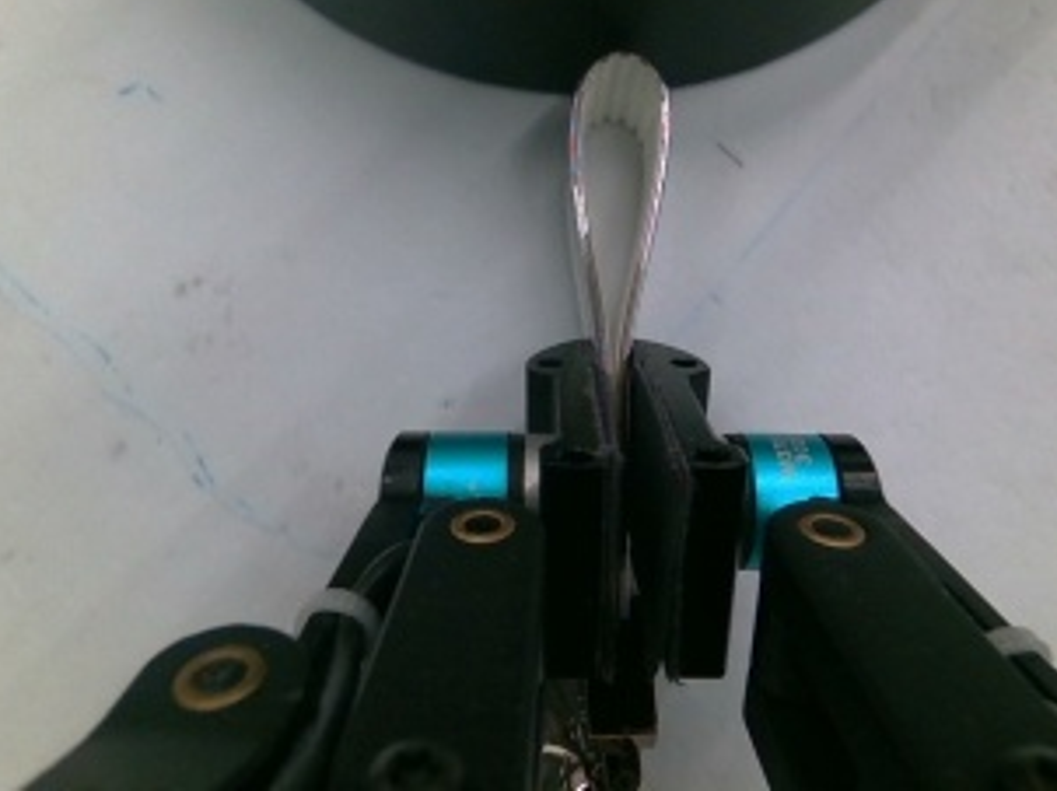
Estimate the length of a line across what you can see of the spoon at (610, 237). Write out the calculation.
True size ≈ 1.2 cm
Endpoints: (570, 234), (654, 242)
Size in pixels = √((654 - 570)² + (242 - 234)²) = 84 px
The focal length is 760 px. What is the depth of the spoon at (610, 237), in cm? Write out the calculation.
Depth = focal length × true size / size in pixels = 760 × 1.2 / 84 = 10.9 cm
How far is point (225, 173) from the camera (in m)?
0.120
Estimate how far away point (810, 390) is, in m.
0.114
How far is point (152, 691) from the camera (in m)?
0.055
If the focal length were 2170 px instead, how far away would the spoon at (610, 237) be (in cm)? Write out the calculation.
Depth = focal length × true size / size in pixels = 2170 × 1.2 / 84 = 31.0 cm
